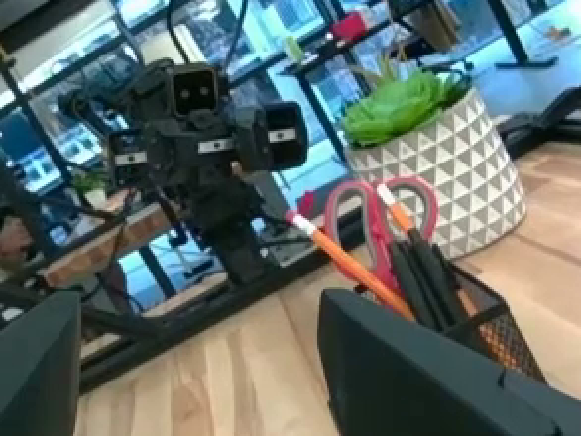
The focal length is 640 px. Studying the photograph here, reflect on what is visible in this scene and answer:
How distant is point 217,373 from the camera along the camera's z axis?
63.0cm

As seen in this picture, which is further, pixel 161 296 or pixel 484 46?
pixel 484 46

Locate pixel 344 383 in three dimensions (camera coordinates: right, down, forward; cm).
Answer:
(0.7, 2.5, 10.1)

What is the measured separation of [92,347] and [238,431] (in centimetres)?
32.5

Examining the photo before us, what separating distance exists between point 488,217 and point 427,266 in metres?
0.250

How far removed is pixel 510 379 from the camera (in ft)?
0.268

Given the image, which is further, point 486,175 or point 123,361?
point 123,361

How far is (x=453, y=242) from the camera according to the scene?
628 millimetres

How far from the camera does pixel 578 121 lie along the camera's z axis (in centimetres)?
74.4

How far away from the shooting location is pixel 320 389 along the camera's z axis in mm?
530

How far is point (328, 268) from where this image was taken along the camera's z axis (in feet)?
2.444

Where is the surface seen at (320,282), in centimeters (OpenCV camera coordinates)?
(2.8, 6.9, 72.2)

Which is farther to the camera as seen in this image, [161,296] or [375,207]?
[161,296]

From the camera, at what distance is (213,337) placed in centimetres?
71.7

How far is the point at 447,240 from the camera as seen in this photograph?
628mm

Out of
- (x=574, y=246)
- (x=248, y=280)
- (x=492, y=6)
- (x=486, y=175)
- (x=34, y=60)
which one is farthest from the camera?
(x=492, y=6)

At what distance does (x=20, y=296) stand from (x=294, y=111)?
1.288 feet

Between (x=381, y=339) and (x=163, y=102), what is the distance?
57.0 centimetres

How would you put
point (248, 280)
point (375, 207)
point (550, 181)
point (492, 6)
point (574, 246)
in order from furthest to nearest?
point (492, 6)
point (248, 280)
point (550, 181)
point (574, 246)
point (375, 207)

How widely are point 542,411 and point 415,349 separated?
1.7 centimetres

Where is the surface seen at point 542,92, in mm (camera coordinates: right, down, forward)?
(1267, -652, 3689)

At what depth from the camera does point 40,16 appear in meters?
3.586

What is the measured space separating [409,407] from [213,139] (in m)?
0.530
